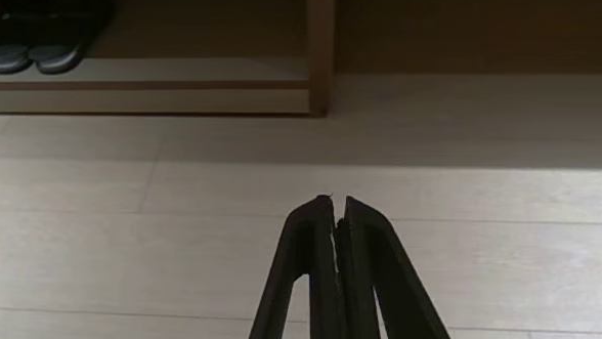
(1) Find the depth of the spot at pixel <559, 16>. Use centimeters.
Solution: about 141.1 cm
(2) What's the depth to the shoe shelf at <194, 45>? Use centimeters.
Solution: about 126.9 cm
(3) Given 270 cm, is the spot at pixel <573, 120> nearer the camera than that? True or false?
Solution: true
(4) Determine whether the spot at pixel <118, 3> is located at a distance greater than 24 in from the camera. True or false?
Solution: true
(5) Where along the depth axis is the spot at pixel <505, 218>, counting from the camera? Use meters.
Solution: about 1.012 m
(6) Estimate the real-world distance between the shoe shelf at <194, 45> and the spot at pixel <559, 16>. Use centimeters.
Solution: about 74.1 cm
